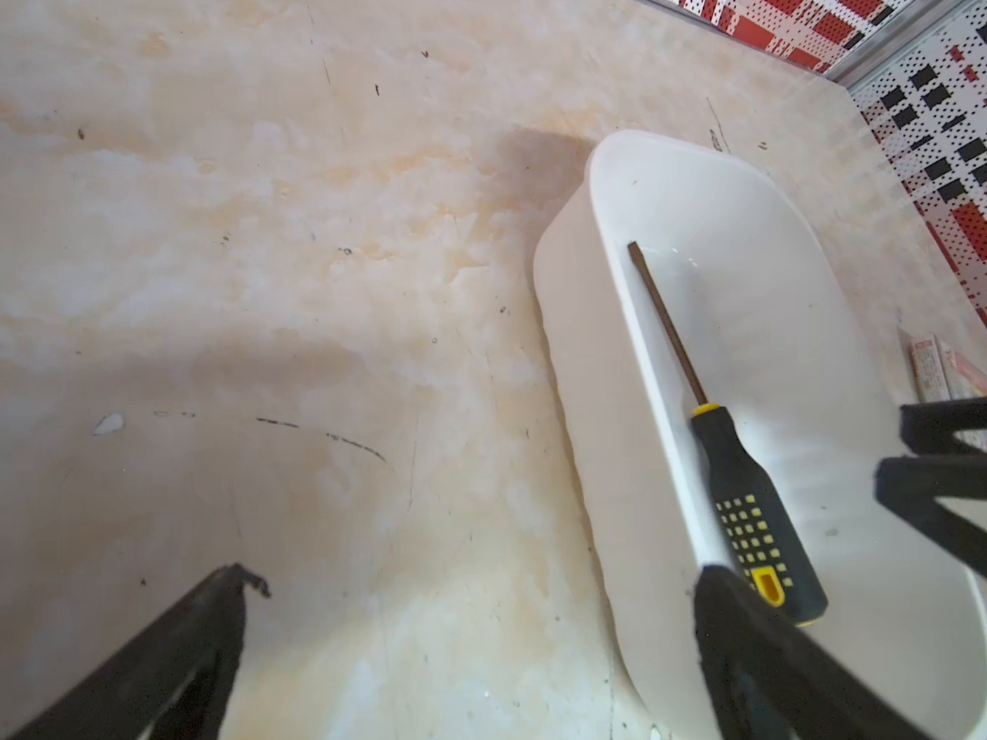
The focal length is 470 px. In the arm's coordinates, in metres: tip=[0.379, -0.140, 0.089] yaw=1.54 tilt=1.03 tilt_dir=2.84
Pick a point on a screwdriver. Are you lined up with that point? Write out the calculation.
Screwdriver: at (752, 515)
Spot straight below the gripper: (367, 600)
Offset right in the image: about 0.174 m
Offset up in the image: about 0.032 m
Image right, in the arm's axes = (cos(yaw), sin(yaw)) = (cos(1.54), sin(1.54)) = (0.031, 1.000)
Image up, in the arm's axes = (-sin(yaw), cos(yaw)) = (-1.000, 0.031)
Move = offset right * image right + offset up * image up = 0.174 * (0.031, 1.000) + 0.032 * (-1.000, 0.031) = (-0.027, 0.175) m
Target = tip + move = (0.379, -0.140) + (-0.027, 0.175) = (0.352, 0.035) m
Length of the move = sqrt((-0.027)^2 + 0.175^2) = 0.177 m
Lined up (within 0.02 m)? 0.177 >= 0.02, so no
